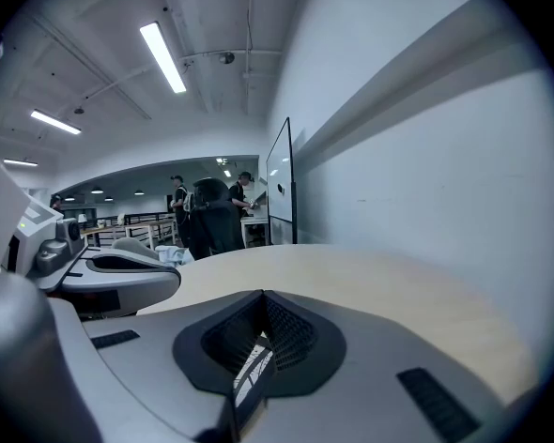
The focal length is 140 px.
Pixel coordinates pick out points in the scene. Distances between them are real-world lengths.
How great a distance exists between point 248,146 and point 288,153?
2.236m

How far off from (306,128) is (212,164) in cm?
398.1

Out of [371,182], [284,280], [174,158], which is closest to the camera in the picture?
[284,280]

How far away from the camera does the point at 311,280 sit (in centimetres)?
43.4

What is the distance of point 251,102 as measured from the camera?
230.3cm

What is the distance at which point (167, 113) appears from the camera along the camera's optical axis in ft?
7.367

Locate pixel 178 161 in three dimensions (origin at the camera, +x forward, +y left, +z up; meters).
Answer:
(2.681, 2.287, 1.407)

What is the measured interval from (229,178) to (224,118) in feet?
6.507

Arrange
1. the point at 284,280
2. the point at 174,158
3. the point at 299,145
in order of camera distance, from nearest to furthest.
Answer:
1. the point at 284,280
2. the point at 299,145
3. the point at 174,158

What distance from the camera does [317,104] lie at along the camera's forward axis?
0.790 m

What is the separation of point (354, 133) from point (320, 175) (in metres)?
0.507

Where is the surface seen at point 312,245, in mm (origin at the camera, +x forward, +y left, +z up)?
(827, -212, -144)

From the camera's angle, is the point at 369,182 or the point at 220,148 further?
the point at 220,148

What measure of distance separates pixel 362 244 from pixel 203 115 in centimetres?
380.6

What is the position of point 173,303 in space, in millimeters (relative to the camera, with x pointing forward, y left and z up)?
(283, 270, -221)

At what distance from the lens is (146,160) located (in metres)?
2.360

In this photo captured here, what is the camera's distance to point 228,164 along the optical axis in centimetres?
421.9

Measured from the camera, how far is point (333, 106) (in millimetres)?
638

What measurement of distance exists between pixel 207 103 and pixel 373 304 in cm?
361.7

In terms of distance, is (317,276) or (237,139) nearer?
(317,276)

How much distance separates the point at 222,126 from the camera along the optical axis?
8.722ft

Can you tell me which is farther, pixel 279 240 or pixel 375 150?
pixel 279 240

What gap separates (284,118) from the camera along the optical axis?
4.917ft
